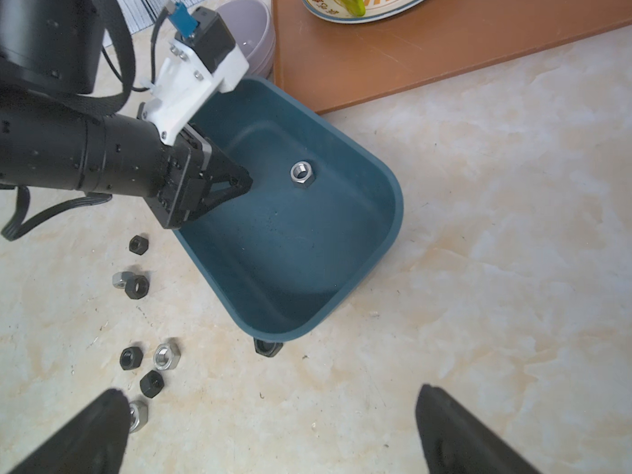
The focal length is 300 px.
how far till the fingertips are even with the silver nut near x=167, y=356
In meters, please.
=> 0.159 meters.
how far till the fingertips are even with the small dark nut near x=139, y=243
In meters, please.
=> 0.255 meters.
how far till the fingertips are even with the black nut near x=151, y=384
In meters, please.
=> 0.133 meters.
How far left or right of the fingertips is the silver nut near x=167, y=356 in meters?
=> 0.112 meters to the left.
Should the end effector go left or right so it's aligned with the black nut near x=151, y=384?
=> Left.
Sideways distance, fingertips to the small dark nut near x=139, y=243 in meters?
=> 0.165 meters to the left.
